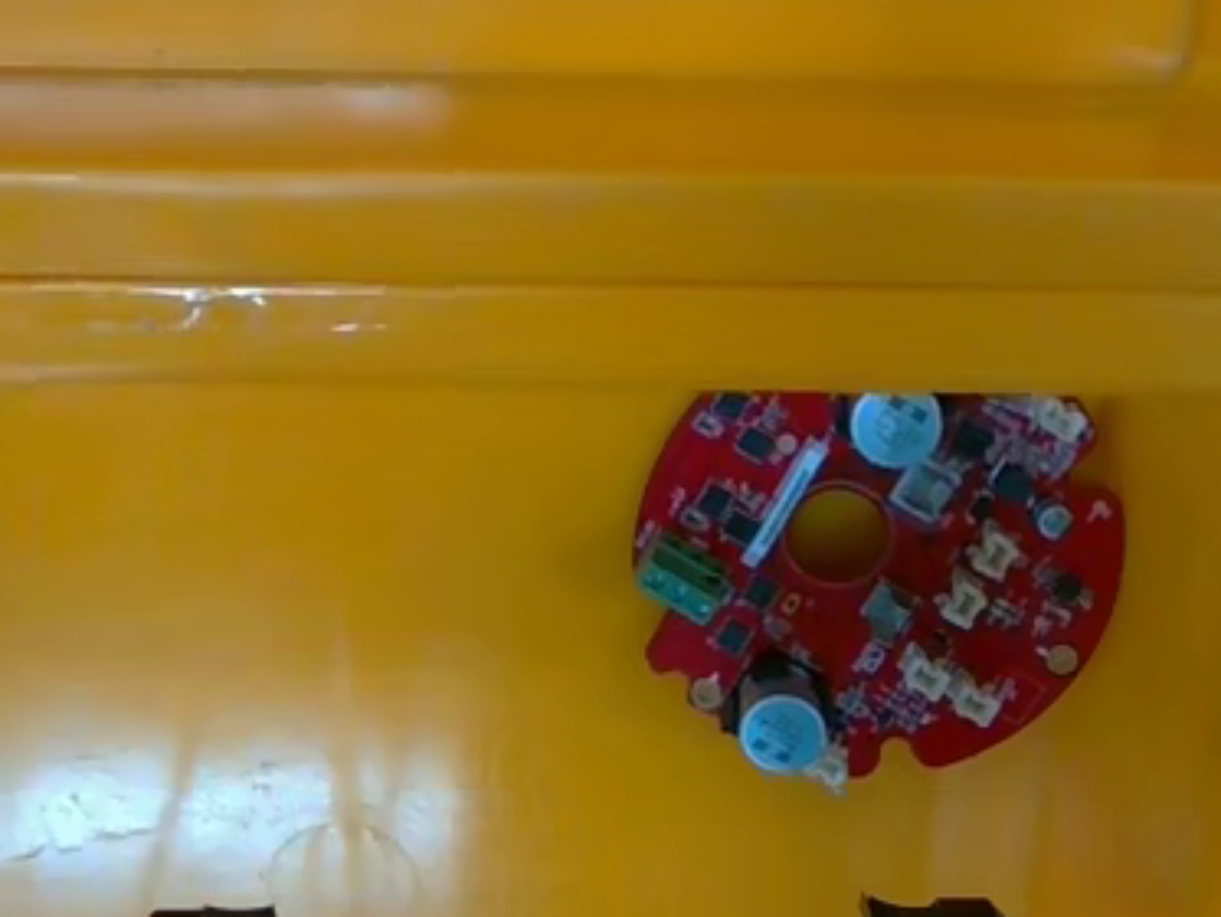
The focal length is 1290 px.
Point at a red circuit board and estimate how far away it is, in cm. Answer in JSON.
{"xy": [1006, 505], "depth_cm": 24.1}
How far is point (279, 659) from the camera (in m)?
0.260
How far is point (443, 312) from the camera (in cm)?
17.2
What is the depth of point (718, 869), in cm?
27.8
